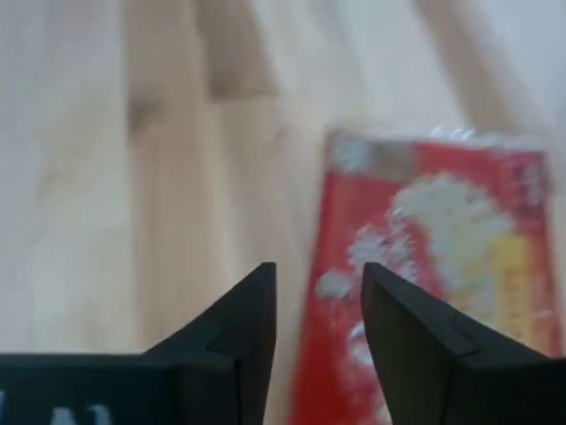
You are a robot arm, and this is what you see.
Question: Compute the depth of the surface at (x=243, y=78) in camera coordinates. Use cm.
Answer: Around 20.9 centimeters.

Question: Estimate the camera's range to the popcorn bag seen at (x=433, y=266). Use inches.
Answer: Around 6.0 inches.

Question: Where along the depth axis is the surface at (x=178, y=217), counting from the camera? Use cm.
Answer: Around 17.6 centimeters.

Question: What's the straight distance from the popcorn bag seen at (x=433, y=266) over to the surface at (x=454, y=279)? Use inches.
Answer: Around 0.4 inches.

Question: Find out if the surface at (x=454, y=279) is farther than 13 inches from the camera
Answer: No.

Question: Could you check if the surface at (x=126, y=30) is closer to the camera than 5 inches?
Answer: No.

